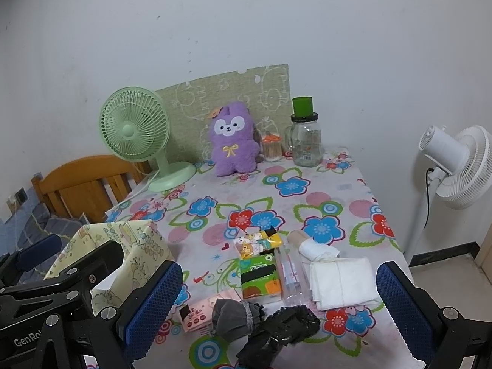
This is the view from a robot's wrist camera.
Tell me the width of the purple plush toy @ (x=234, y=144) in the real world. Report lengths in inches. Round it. 5in
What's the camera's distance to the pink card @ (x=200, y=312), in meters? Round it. 0.28m
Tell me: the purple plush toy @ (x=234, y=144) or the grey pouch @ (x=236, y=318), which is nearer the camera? The grey pouch
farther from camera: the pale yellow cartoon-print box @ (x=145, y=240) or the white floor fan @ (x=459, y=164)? The white floor fan
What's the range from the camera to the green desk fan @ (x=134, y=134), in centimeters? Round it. 50cm
